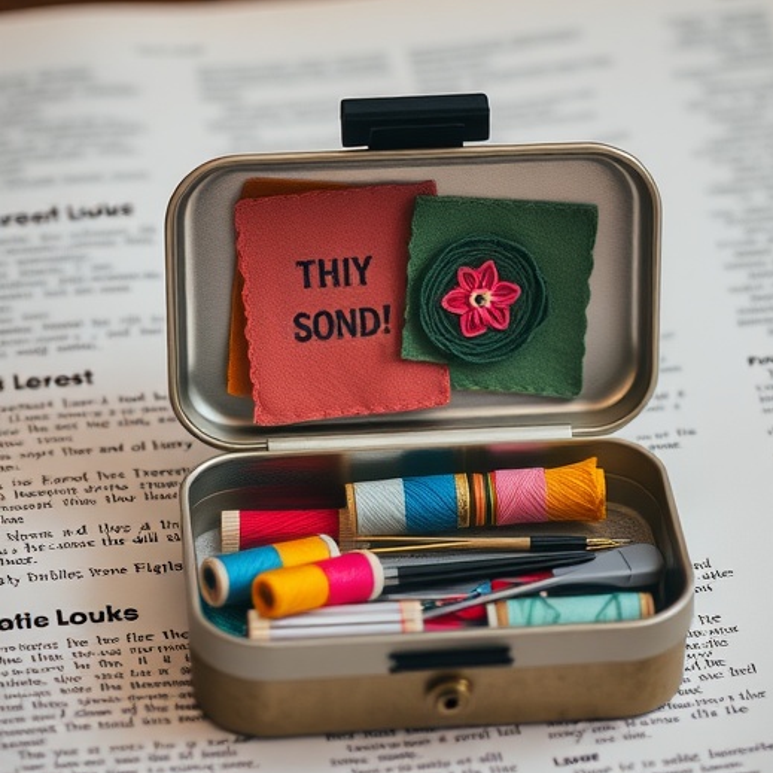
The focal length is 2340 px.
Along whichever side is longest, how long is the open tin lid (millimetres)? Approximately 93 mm.
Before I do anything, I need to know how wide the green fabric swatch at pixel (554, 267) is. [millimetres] Approximately 40 mm.
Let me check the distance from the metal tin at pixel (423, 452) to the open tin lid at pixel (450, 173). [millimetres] Approximately 54 mm.
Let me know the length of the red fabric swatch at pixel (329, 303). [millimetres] Approximately 43 mm.
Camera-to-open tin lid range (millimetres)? Approximately 445 mm.
